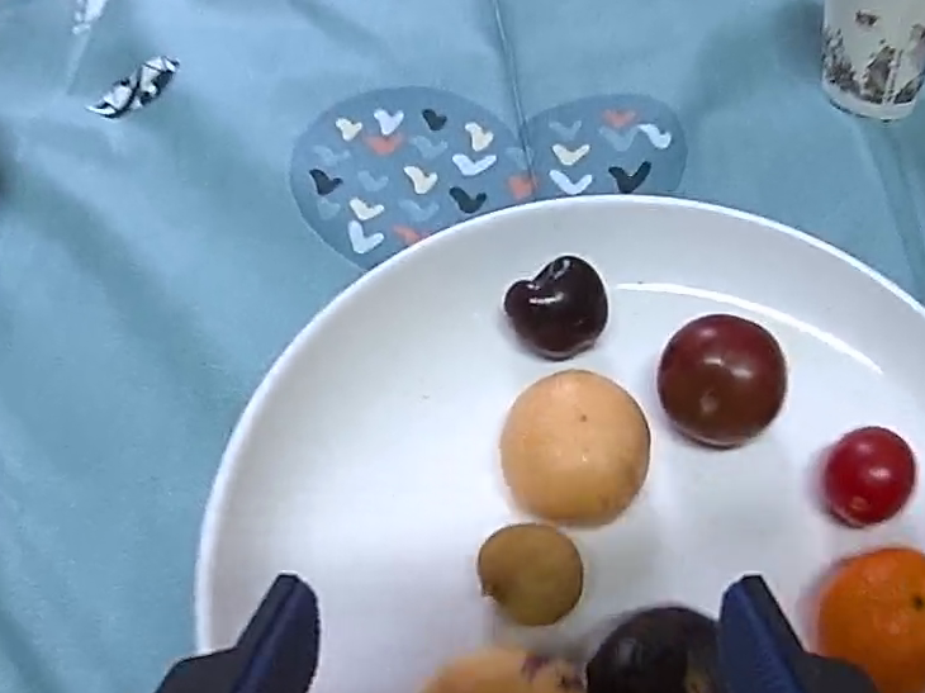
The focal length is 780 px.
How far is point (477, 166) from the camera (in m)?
0.32
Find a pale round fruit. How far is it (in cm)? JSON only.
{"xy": [574, 447], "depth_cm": 20.9}
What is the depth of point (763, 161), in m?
0.32
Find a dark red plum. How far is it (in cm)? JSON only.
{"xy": [722, 381], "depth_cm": 21.9}
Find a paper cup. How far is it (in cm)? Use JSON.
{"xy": [885, 27], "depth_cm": 30.4}
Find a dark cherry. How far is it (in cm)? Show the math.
Pixel: (558, 308)
Endpoints: (515, 336), (604, 286)
Size in pixels = √((604 − 515)² + (336 − 286)²) = 102 px
Real size ≈ 3.2 cm
Distance = focal length × real size / size in pixels = 780 × 3.2 / 102 = 24.5 cm
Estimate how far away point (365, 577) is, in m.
0.21
